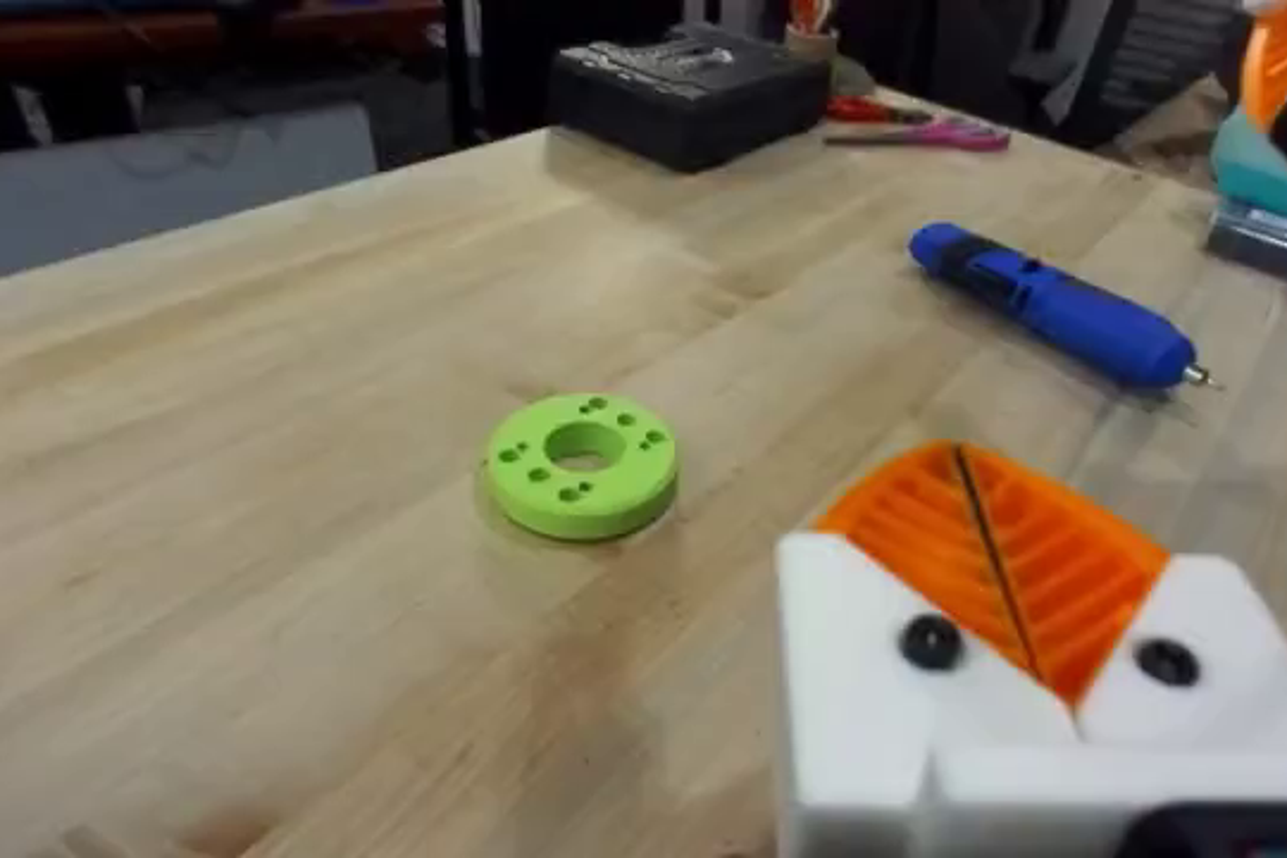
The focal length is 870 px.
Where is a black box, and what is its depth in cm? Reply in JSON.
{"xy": [685, 98], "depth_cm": 70.0}
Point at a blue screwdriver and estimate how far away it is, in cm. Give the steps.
Location: (1049, 303)
Edge pixels: (912, 236), (1202, 381)
Apparent size = sqrt((1202 - 912)^2 + (381 - 236)^2) = 324 px
Actual size: about 21.2 cm
Depth = focal length * actual size / apparent size = 870 * 21.2 / 324 = 56.9 cm
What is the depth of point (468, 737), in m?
0.30
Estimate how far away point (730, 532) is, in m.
0.40
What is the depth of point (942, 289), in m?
0.62
